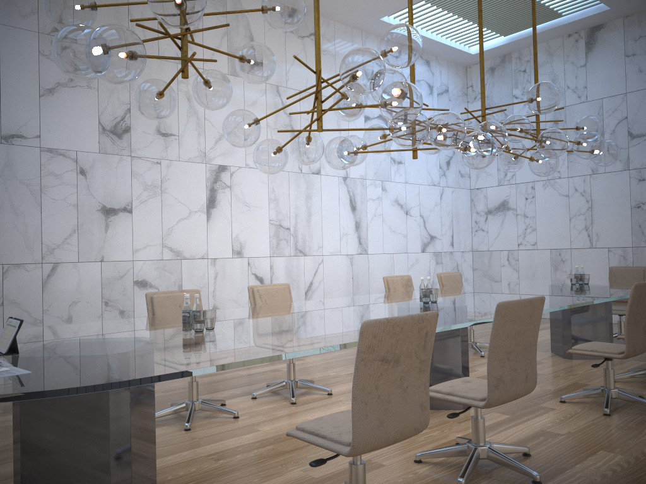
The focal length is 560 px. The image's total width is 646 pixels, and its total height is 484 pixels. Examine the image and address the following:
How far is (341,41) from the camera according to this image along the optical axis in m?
9.06

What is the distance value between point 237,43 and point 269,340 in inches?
234

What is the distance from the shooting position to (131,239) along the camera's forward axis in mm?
6652

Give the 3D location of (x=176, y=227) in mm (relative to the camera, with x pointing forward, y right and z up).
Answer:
(7043, -1839, 179)

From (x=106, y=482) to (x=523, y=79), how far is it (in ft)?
32.9

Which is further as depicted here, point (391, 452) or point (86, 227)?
point (86, 227)

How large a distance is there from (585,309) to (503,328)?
3.93 m

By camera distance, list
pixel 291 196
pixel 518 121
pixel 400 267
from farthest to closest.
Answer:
pixel 400 267
pixel 291 196
pixel 518 121

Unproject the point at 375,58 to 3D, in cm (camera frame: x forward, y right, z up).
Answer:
(331, 31, 109)

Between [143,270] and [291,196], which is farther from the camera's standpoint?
[291,196]

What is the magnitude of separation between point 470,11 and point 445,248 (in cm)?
419

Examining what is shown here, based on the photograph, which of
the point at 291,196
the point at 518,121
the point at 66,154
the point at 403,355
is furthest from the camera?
the point at 291,196

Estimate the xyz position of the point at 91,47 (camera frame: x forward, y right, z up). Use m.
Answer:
(2.61, -1.08, 0.91)

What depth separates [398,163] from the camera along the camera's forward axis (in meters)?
9.87

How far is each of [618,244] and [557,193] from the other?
1360 mm

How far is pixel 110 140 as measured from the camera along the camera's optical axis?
6.53 meters

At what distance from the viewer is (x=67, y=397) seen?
8.58ft

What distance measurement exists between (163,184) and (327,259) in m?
2.88

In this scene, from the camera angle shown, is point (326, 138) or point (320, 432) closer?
point (320, 432)

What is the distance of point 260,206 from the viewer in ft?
25.9

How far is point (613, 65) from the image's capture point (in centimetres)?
921

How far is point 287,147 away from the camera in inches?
325

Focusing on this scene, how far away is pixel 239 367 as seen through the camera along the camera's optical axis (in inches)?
89.8
